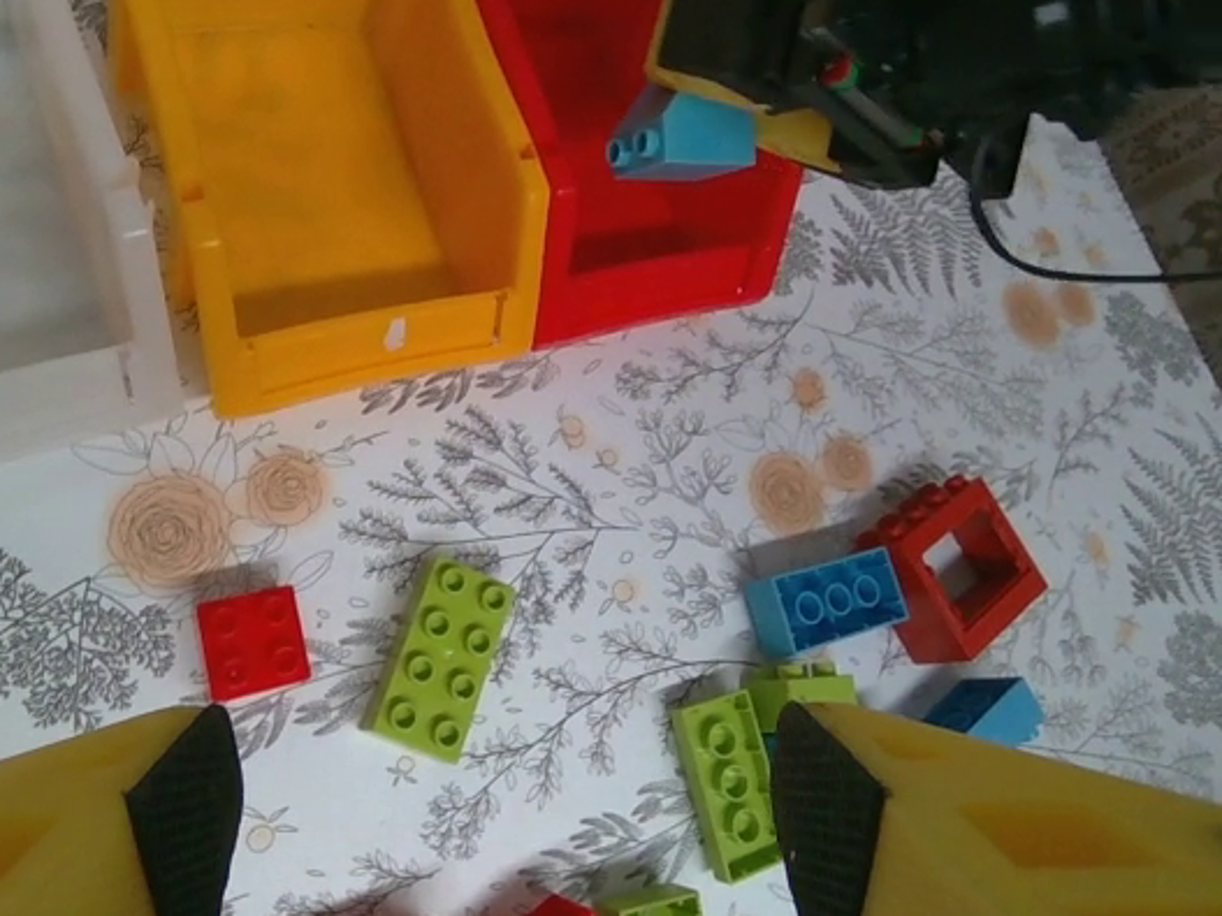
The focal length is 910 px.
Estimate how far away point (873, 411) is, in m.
0.438
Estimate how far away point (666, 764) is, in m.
0.346
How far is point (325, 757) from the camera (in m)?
0.303
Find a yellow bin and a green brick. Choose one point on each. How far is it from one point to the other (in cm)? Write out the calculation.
Yellow bin: at (297, 31), depth: about 38.0 cm
Green brick: at (425, 699), depth: about 30.1 cm
Gap in the image plane: about 26.4 cm
Depth gap = 38.0 - 30.1 = 7.9 cm
Total distance = sqrt(gap in the image plane^2 + depth gap^2) = sqrt(26.4^2 + 7.9^2) = 27.6 cm
